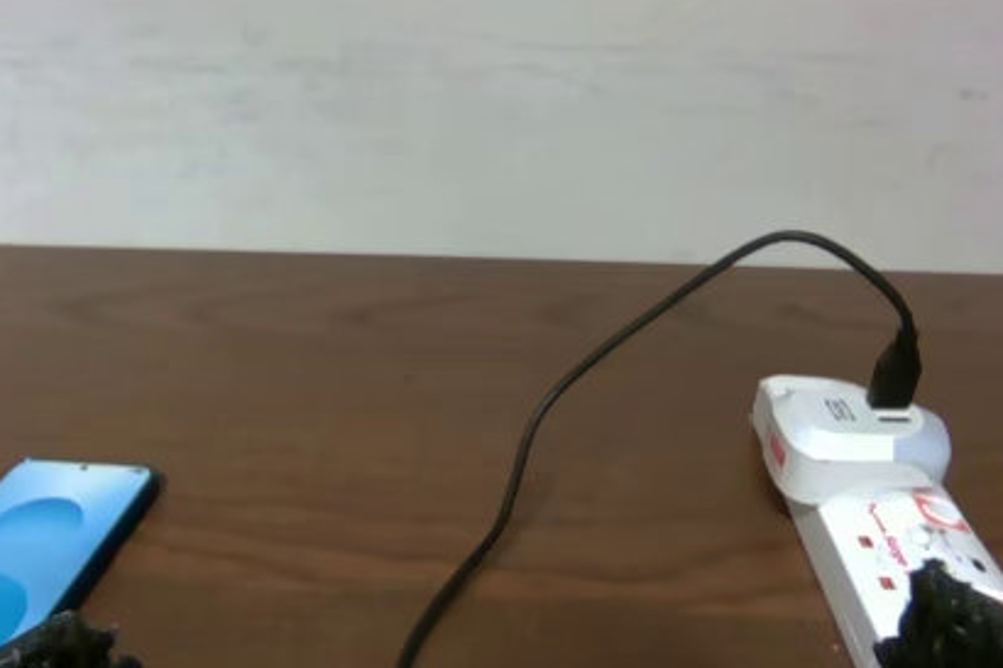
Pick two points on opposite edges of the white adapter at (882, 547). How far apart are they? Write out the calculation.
True size ≈ 6.4 cm
Endpoints: (817, 576), (960, 513)
Size in the image = sqrt((960 - 817)^2 + (576 - 513)^2) = 156 px
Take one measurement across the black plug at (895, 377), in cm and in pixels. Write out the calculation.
True size ≈ 3.3 cm
Endpoints: (887, 407), (908, 329)
Size in the image = sqrt((908 - 887)^2 + (407 - 329)^2) = 81 px
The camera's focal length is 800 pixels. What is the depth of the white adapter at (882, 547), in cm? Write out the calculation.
Depth = focal length * true size / size in the image = 800 * 6.4 / 156 = 32.8 cm
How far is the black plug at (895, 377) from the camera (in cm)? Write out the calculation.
Depth = focal length * true size / size in the image = 800 * 3.3 / 81 = 32.6 cm
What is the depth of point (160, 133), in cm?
58.1
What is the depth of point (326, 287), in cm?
56.9
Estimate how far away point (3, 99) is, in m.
0.58
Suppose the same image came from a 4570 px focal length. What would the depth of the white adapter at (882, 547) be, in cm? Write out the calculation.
Depth = focal length * true size / size in the image = 4570 * 6.4 / 156 = 187.5 cm
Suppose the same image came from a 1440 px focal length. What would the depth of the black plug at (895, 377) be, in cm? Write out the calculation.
Depth = focal length * true size / size in the image = 1440 * 3.3 / 81 = 58.7 cm
